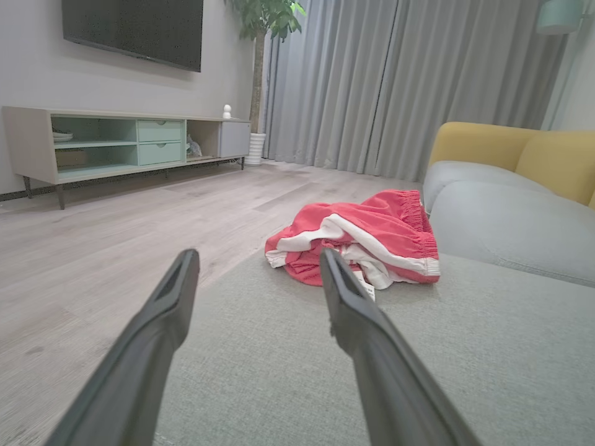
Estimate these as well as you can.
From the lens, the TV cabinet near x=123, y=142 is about 1.77m away.
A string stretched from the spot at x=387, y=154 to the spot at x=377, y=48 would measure 1.17m.
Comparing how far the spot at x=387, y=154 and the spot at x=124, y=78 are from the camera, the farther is the spot at x=387, y=154.
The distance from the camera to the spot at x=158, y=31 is 2.10m.
